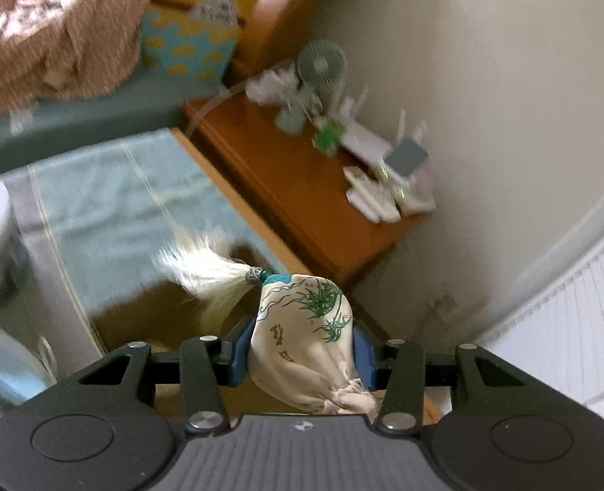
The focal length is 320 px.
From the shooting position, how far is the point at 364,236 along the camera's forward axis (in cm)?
55.9

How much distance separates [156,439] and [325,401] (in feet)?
0.259

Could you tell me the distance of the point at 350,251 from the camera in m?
0.517

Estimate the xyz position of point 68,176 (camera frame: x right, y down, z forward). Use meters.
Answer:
(-0.271, -0.081, 0.302)

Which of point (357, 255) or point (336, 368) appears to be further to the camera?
point (357, 255)

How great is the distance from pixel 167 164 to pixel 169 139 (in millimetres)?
58

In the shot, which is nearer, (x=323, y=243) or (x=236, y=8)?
(x=323, y=243)

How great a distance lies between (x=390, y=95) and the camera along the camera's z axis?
741mm

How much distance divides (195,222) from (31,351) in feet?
0.710

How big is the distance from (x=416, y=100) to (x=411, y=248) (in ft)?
1.276

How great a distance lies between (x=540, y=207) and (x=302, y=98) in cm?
58.6

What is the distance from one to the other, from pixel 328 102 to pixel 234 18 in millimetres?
313

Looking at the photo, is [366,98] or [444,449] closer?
[444,449]

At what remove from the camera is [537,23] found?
1.464 feet

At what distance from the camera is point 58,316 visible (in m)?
0.214

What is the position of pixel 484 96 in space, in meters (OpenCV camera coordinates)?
(0.411, -0.338, 0.598)

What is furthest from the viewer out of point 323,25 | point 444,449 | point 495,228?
point 323,25

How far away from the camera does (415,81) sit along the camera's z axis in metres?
0.689

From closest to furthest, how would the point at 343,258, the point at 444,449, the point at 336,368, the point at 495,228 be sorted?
the point at 444,449 → the point at 336,368 → the point at 343,258 → the point at 495,228

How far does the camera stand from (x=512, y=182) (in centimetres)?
62.3

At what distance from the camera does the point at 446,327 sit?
2.787 feet

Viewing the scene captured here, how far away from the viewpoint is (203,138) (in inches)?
23.24

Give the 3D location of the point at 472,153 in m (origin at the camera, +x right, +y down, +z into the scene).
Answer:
(0.395, -0.214, 0.667)
